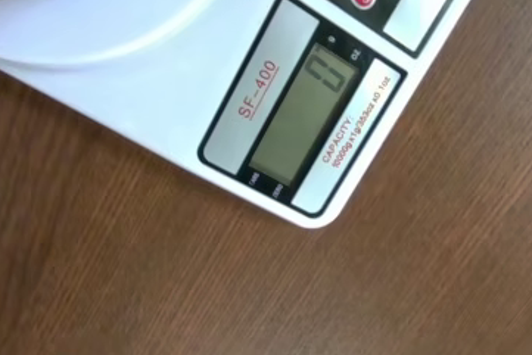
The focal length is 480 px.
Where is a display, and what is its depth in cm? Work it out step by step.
Pixel: (324, 77)
Edge pixels: (268, 174), (338, 56)
Apparent span = sqrt((338 - 268)^2 + (174 - 56)^2) = 137 px
Real span: about 5.1 cm
Depth = focal length * real span / apparent span = 480 * 5.1 / 137 = 17.9 cm
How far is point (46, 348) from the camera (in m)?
0.23
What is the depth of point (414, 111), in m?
0.20
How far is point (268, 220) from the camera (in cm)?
21.3
